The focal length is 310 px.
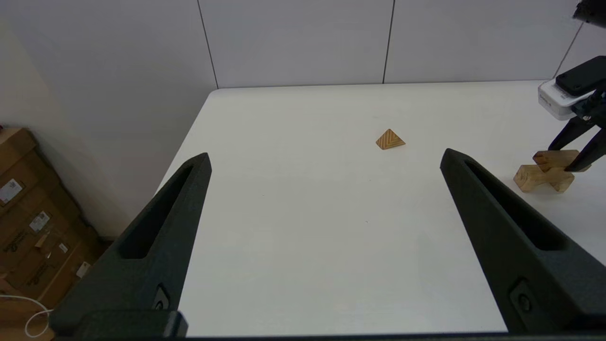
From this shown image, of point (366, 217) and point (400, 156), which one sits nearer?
point (366, 217)

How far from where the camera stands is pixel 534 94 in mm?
669

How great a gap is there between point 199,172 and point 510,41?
794 mm

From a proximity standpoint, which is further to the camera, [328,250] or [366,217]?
[366,217]

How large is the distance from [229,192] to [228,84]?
1.234ft

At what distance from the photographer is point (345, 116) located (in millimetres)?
618

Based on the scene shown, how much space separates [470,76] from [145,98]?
796 millimetres

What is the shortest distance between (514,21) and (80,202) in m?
1.393

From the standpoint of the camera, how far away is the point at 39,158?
3.026 ft

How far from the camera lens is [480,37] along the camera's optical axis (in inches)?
25.92

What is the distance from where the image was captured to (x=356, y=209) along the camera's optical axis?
1.405ft

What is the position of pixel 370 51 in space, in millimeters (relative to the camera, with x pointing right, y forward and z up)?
(140, 681, 274)

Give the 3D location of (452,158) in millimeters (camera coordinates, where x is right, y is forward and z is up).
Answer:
(57, 120, 6)

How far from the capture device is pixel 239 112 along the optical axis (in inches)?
25.30

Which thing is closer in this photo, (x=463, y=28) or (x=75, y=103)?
(x=463, y=28)

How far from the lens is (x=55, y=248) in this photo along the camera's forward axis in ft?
3.306

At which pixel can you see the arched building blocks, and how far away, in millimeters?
(530, 177), 425 millimeters

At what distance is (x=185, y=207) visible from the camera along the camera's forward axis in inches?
3.57
